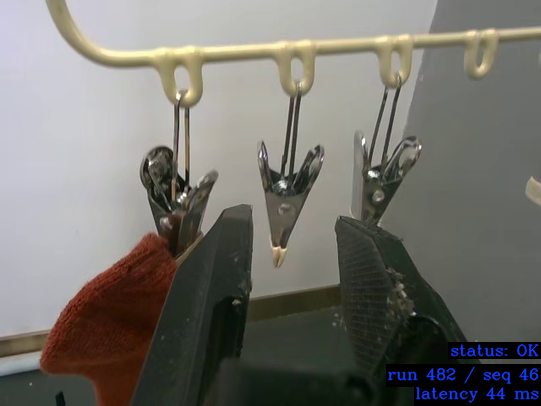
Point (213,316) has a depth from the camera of 6 cm.
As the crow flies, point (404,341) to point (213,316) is 4 cm.
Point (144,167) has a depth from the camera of 15 cm.
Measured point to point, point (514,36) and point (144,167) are 22 cm apart.
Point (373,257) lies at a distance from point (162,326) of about 5 cm.
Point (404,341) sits 6 cm from the camera.
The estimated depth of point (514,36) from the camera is 19 cm.
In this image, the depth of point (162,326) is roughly 6 cm.
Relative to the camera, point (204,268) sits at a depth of 7 cm.
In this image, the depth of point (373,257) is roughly 8 cm.
